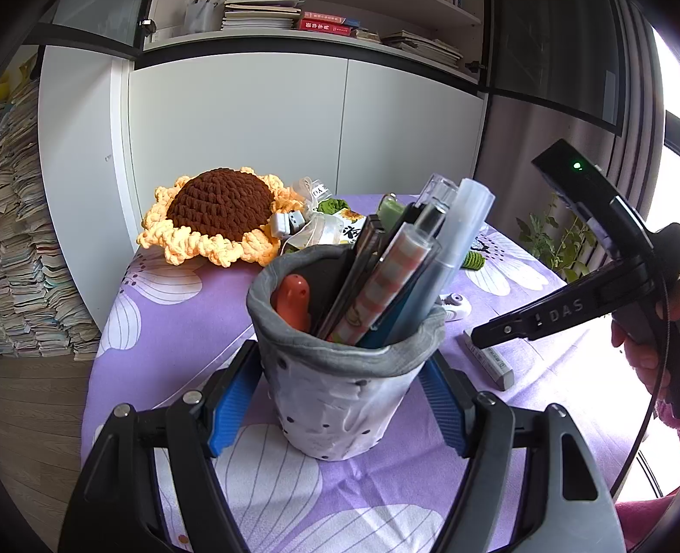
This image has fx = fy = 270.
| the pen pouch at (336, 383) depth | 7.3 cm |
| camera depth of the spot at (164, 277) | 24.3 cm |
| farther from viewpoint the spot at (214, 443) vs the spot at (198, 351) | the spot at (198, 351) |
